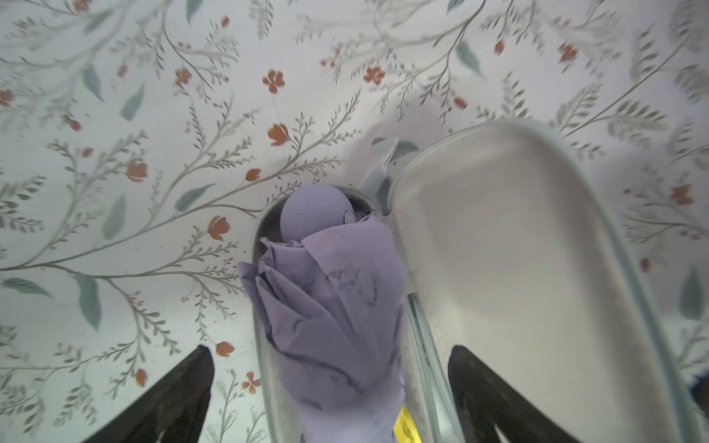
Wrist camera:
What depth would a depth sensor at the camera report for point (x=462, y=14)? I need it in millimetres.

167

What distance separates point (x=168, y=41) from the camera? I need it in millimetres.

182

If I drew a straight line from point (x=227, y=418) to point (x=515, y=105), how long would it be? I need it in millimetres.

253

